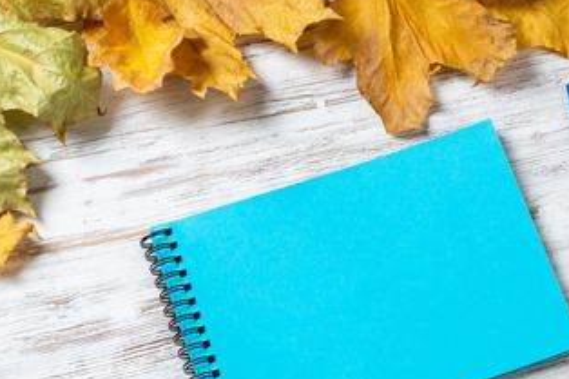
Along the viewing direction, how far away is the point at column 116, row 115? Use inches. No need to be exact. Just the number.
39
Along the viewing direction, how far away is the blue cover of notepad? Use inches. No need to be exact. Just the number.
38
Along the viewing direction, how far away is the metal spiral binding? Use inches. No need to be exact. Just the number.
38
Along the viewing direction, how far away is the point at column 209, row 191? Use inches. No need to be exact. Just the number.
39
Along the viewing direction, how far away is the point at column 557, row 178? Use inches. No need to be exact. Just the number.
39
